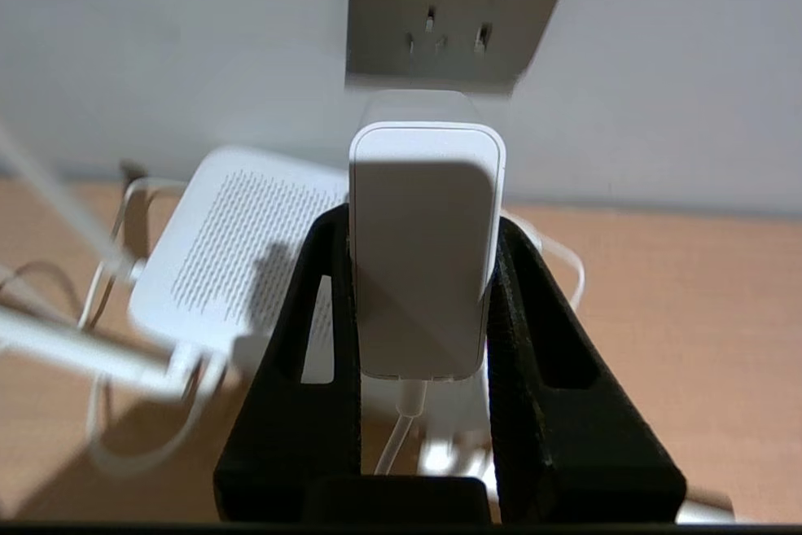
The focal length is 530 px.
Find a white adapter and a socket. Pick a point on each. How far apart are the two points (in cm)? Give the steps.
White adapter: at (425, 155), depth ≈ 9.7 cm
Socket: at (451, 6), depth ≈ 23.4 cm
Offset in the image plane ≈ 9.4 cm
Depth offset = 23.4 − 9.7 = 13.7 cm
Straight-line distance = √(offset in the image plane² + depth offset²) = √(9.4² + 13.7²) = 16.6 cm
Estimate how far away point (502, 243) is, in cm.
11.0
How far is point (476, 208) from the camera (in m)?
0.10
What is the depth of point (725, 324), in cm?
32.2
